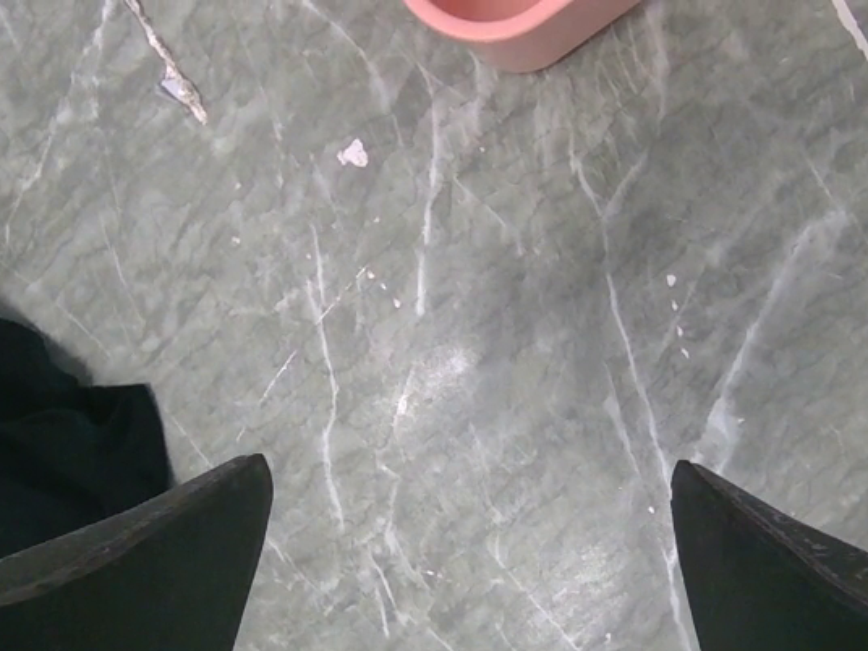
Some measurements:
<question>In this photo, which way must the black cloth near (42,449) travel vertically to reach the pink tray near (520,33): up or down?</question>
<answer>Up.</answer>
<question>is the black cloth near (42,449) on the right or left of the robot hand in this shot?</question>
<answer>Left.</answer>
<question>Quick one: is the pink tray near (520,33) closer to the lens than the black cloth near (42,449), or farther?</question>
<answer>Closer.</answer>
<question>From the camera's perspective, does the hand sit right or left of the pink tray near (520,33)?</question>
<answer>Left.</answer>
